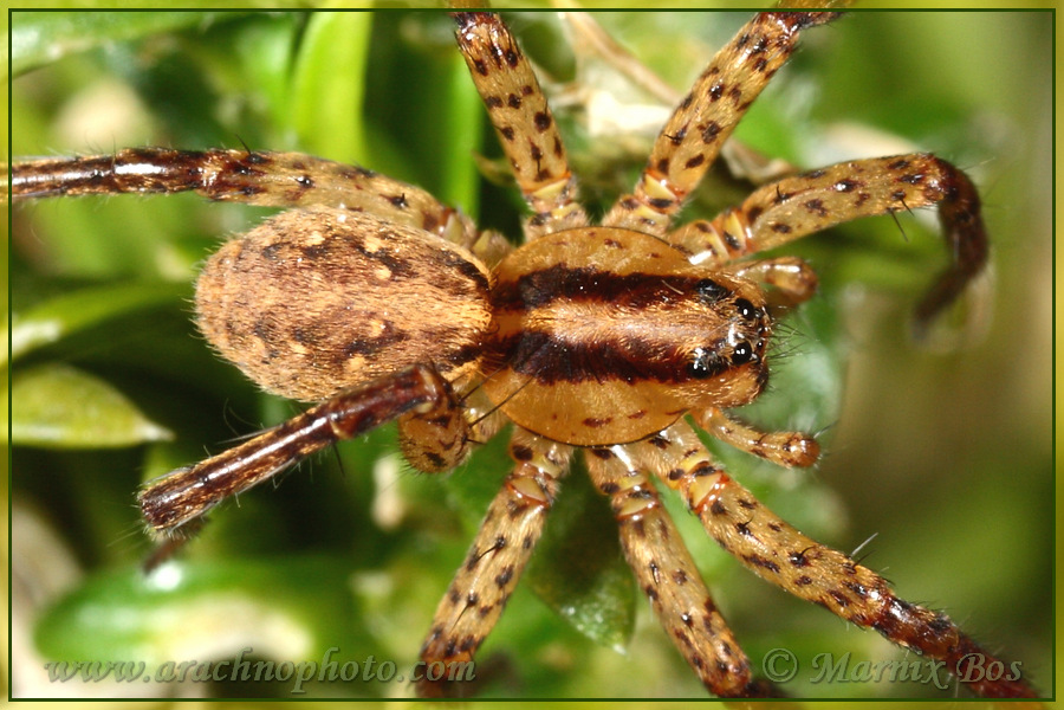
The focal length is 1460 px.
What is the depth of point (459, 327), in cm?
1.5
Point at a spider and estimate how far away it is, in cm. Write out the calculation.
Location: (545, 340)
Edge pixels: (13, 191), (1027, 688)
Span in pixels = sqrt((1027 - 13)**2 + (688 - 191)**2) = 1129 px
Physical span ~ 1.2 cm
Depth = focal length * physical span / span in pixels = 1460 * 1.2 / 1129 = 1.6 cm
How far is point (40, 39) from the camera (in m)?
0.015
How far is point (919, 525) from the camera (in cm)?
1.9
